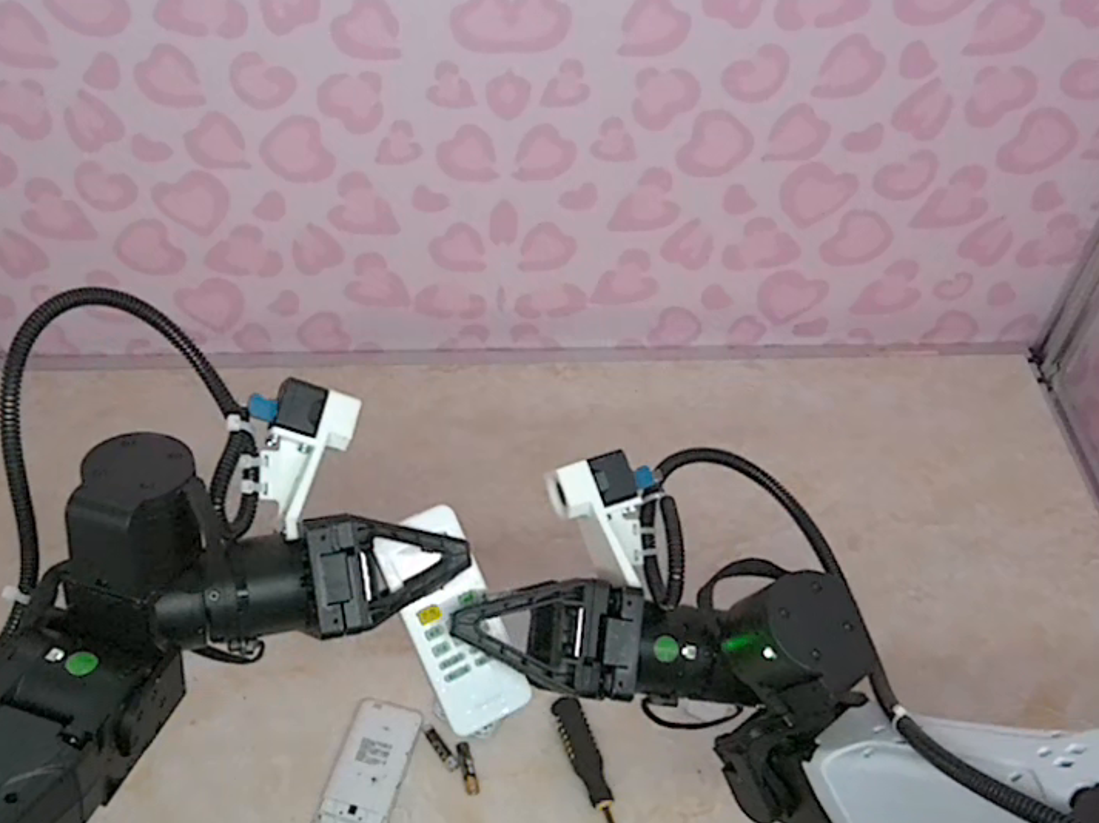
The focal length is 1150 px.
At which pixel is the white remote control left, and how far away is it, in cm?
(375, 755), 92.3 cm
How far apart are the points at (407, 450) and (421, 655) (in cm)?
49.7
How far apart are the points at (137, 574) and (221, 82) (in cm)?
59.2
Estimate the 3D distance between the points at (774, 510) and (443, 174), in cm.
50.1
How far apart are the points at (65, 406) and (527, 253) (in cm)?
50.5
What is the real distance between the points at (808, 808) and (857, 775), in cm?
5.0
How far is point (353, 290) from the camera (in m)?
1.198
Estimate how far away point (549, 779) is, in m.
0.934
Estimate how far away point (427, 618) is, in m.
0.674
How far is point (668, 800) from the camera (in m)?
0.922
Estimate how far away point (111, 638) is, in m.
0.584
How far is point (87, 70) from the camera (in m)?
1.004
